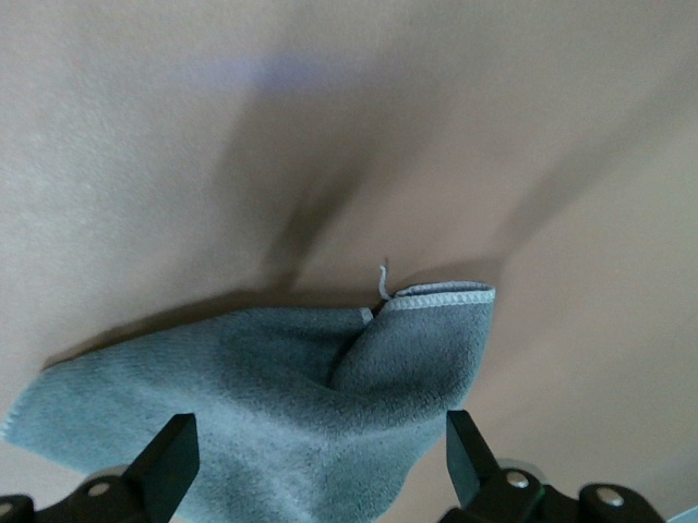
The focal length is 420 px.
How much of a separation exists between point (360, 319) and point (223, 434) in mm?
81

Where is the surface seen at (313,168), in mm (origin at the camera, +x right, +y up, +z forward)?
(-14, 35, 155)

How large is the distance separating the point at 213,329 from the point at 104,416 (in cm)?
6.6

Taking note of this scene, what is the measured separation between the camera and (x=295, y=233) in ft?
0.558

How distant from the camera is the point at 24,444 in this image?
0.192 m

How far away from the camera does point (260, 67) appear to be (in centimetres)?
13.2

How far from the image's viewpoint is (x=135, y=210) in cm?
15.4

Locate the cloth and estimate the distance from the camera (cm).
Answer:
[317, 437], 16.9 cm

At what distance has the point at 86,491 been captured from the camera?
0.101 m

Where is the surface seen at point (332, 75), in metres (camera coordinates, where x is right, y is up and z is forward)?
(-0.006, 0.061, 0.136)

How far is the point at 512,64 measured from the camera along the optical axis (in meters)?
0.142

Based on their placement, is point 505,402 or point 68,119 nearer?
point 68,119

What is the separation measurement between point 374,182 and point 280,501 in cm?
15.4

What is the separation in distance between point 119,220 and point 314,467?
127 millimetres

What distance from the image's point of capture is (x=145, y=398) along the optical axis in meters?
0.183

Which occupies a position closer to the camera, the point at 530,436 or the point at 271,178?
the point at 271,178

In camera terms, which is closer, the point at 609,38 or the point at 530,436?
the point at 609,38

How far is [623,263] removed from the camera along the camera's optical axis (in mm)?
206
